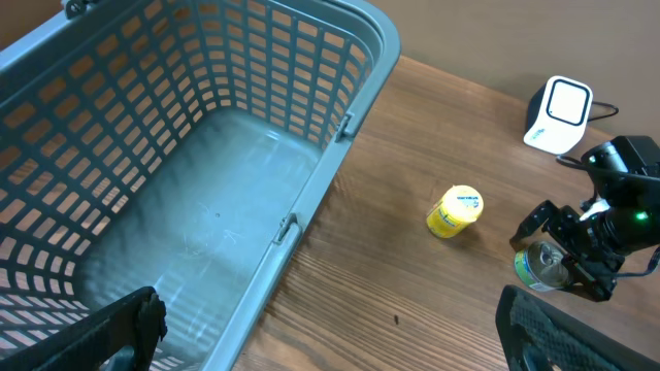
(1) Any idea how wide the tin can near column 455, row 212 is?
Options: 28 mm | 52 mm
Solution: 52 mm
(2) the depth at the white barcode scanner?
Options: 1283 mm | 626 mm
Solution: 626 mm
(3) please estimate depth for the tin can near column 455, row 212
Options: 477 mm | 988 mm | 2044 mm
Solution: 477 mm
